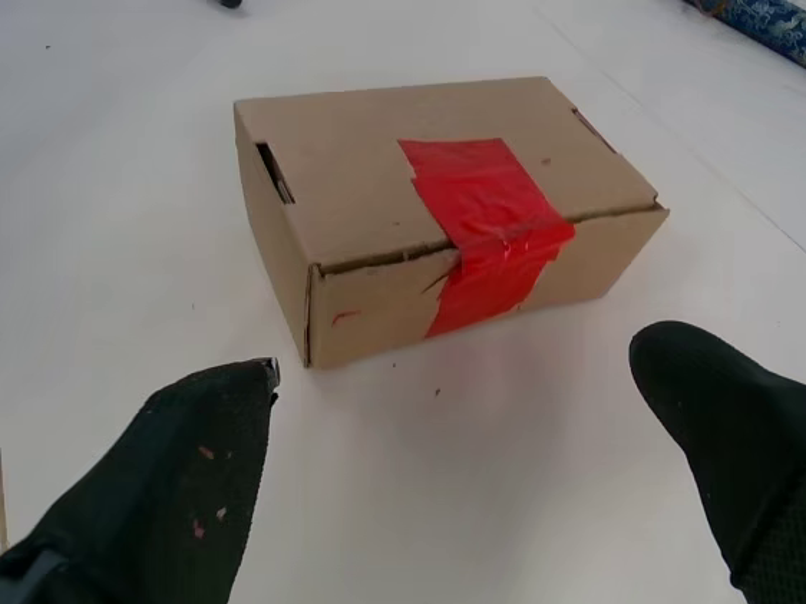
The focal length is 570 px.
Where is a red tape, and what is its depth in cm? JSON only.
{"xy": [473, 185], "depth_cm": 18.7}
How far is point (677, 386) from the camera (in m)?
0.091
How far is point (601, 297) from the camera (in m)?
0.249
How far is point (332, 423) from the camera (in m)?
0.189
